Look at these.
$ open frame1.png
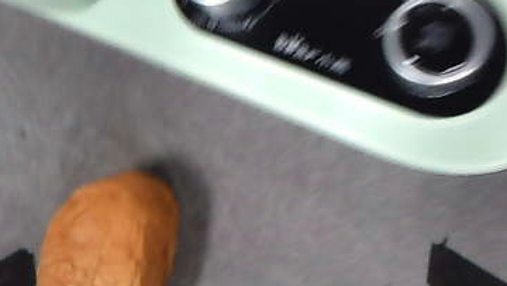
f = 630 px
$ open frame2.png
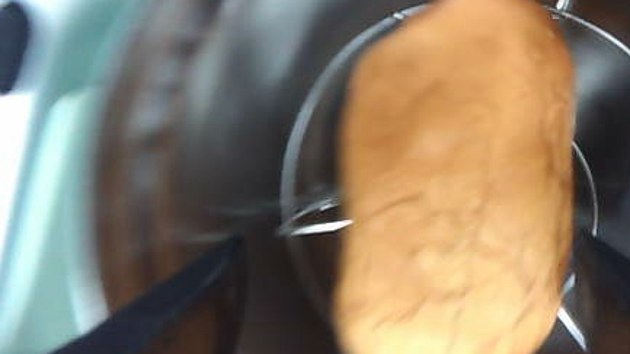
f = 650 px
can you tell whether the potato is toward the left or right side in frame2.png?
right

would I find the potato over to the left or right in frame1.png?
left

